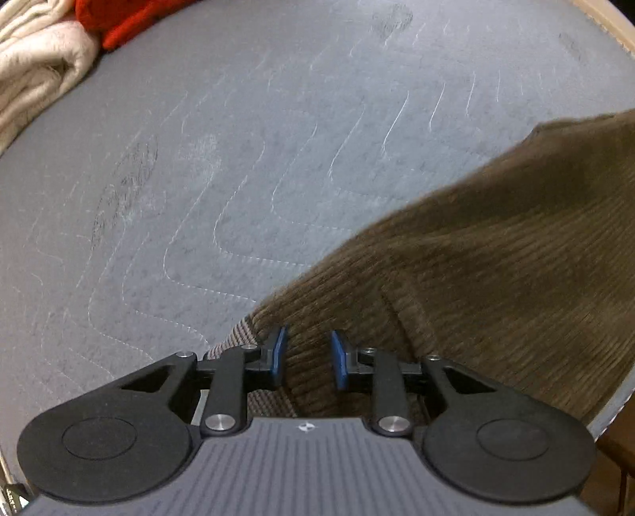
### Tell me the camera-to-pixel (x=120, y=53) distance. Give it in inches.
Roughly 16.1 inches.

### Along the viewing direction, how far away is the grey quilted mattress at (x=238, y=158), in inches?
Roughly 10.1 inches.

